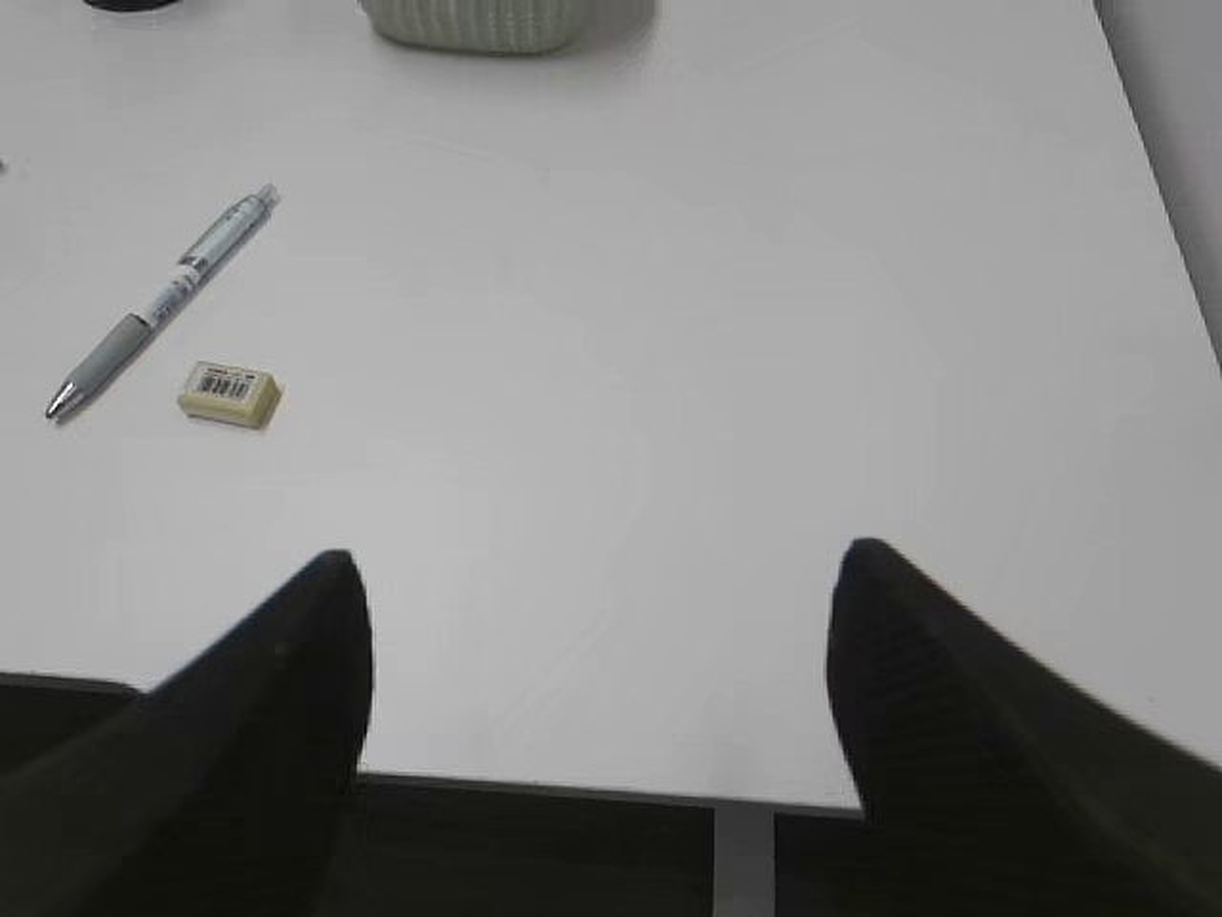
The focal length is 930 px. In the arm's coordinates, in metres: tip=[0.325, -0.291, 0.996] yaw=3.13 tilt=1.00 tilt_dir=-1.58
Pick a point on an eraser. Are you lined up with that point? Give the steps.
Eraser: pixel (228, 392)
Where the gripper would land, going straight down: (607, 870)
Error right in the image: about -0.150 m
Error up in the image: about 0.177 m
Image right, in the arm's axes = (cos(yaw), sin(yaw)) = (cos(3.13), sin(3.13)) = (-1.000, 0.012)
Image up, in the arm's axes = (-sin(yaw), cos(yaw)) = (-0.012, -1.000)
Move = error right * image right + error up * image up = -0.150 * (-1.000, 0.012) + 0.177 * (-0.012, -1.000) = (0.148, -0.179) m
Target = tip + move = (0.325, -0.291) + (0.148, -0.179) = (0.473, -0.470) m
Distance to move = sqrt(0.148^2 + (-0.179)^2) = 0.232 m
Lined up (within 0.02 m)? 0.232 >= 0.02, so no
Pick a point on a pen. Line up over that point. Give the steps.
Pen: pixel (167, 304)
Where the gripper would land, going straight down: (607, 870)
Error right in the image: about -0.188 m
Error up in the image: about 0.228 m
Image right, in the arm's axes = (cos(yaw), sin(yaw)) = (cos(3.13), sin(3.13)) = (-1.000, 0.012)
Image up, in the arm's axes = (-sin(yaw), cos(yaw)) = (-0.012, -1.000)
Move = error right * image right + error up * image up = -0.188 * (-1.000, 0.012) + 0.228 * (-0.012, -1.000) = (0.185, -0.230) m
Target = tip + move = (0.325, -0.291) + (0.185, -0.230) = (0.510, -0.521) m
Distance to move = sqrt(0.185^2 + (-0.230)^2) = 0.295 m
Lined up already (within 0.02 m)? 0.295 >= 0.02, so no
